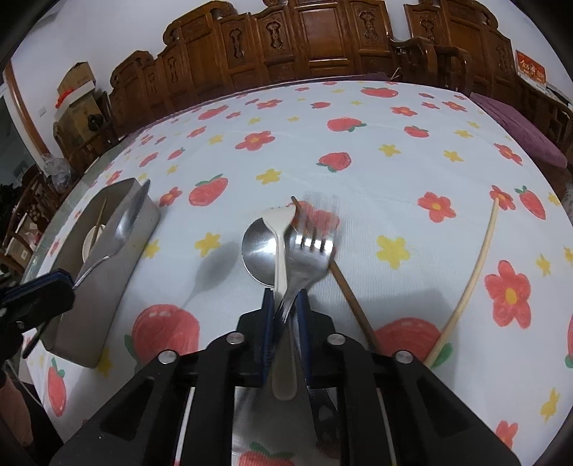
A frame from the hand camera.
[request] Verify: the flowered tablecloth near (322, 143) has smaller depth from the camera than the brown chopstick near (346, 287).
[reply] nope
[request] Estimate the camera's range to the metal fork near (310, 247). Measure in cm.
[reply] Around 14.3 cm.
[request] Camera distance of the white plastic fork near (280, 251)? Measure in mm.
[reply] Looks like 139 mm.
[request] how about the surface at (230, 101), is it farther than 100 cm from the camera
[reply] nope
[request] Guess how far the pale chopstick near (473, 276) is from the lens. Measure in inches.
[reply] The depth is 4.4 in.
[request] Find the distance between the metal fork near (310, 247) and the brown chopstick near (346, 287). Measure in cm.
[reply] My estimate is 3.4 cm.
